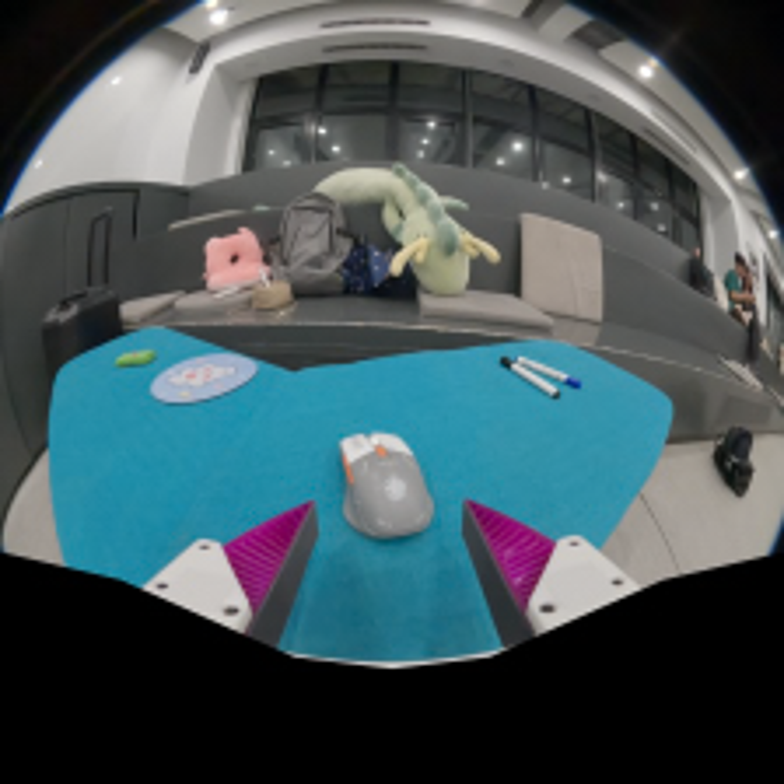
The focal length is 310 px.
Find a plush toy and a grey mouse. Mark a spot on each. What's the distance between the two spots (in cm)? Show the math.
Plush toy: pixel (411, 211), depth ≈ 103.3 cm
Grey mouse: pixel (386, 495), depth ≈ 21.5 cm
Offset in the image plane ≈ 76.8 cm
Depth offset = 103.3 - 21.5 = 81.8 cm
Distance = √(offset in the image plane² + depth offset²) = √(76.8² + 81.8²) = 112.2 cm
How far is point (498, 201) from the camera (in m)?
1.594
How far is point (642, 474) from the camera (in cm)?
28.4
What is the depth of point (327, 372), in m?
0.498
